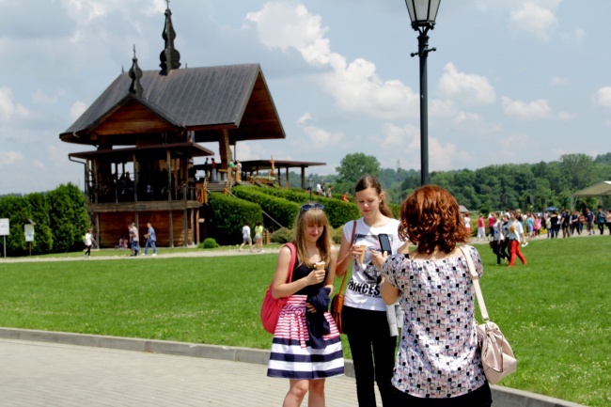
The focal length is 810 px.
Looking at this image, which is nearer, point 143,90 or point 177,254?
point 177,254

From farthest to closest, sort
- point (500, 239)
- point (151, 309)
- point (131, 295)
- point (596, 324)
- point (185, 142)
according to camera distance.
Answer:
point (185, 142) → point (500, 239) → point (131, 295) → point (151, 309) → point (596, 324)

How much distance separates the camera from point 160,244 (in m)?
45.5

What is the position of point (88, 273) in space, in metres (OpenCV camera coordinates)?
(-6.69, 2.18, 24.94)

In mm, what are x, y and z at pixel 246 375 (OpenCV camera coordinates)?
(-683, 2001, 9398)

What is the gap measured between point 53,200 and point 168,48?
15.2 meters

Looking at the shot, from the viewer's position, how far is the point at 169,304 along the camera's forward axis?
16234mm

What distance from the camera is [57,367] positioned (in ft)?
33.7

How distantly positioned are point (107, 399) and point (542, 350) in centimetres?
481

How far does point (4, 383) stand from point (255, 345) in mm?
3124

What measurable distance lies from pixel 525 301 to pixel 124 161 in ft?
122

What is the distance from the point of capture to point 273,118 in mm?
57000

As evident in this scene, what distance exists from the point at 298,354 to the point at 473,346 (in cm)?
194

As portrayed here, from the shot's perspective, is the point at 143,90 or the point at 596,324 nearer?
the point at 596,324

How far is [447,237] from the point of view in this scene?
3.90 meters

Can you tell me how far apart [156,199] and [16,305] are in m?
28.5

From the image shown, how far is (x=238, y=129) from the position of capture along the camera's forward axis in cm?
5812

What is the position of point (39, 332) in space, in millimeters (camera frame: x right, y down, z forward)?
(-4310, 2090, 13117)

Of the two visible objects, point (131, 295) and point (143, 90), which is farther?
point (143, 90)

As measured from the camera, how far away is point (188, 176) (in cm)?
4941

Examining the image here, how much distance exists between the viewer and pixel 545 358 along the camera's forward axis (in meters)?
8.63

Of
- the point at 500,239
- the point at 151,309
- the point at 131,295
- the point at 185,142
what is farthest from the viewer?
the point at 185,142

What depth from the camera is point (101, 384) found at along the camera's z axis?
9000 millimetres
